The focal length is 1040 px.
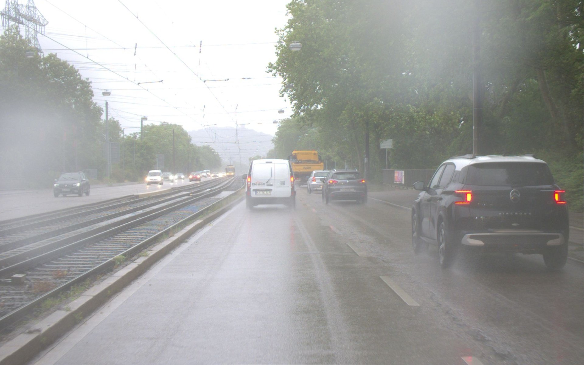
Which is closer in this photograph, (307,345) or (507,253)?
(307,345)

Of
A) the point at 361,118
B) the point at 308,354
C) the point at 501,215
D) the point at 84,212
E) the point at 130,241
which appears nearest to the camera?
the point at 308,354

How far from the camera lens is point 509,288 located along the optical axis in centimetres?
1334

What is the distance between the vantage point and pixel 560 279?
13.7m

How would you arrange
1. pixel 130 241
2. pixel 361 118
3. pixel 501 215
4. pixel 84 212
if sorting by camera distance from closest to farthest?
pixel 501 215, pixel 130 241, pixel 84 212, pixel 361 118

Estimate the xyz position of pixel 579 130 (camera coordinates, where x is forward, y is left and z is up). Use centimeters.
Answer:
(3318, -923, 154)

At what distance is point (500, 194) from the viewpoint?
1370 cm

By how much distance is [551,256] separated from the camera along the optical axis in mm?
14121

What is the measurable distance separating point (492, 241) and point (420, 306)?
2.75 m

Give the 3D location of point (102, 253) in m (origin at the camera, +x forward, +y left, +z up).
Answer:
(22.19, 3.99, -1.58)

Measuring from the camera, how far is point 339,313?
35.5 ft

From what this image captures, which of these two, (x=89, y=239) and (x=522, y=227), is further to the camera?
(x=89, y=239)

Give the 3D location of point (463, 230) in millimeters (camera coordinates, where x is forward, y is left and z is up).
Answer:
(13799, -2296, -680)

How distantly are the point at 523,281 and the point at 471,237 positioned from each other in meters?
0.92

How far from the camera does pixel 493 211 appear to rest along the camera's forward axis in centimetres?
1370

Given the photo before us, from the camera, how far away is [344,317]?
1068cm

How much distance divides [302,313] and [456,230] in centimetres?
384

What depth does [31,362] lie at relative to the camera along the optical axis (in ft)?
25.9

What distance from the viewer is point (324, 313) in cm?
1085

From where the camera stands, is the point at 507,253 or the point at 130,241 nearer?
the point at 507,253

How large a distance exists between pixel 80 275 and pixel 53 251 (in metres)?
5.15

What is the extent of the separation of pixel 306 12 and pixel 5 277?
64.8 metres

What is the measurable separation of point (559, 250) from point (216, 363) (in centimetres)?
692
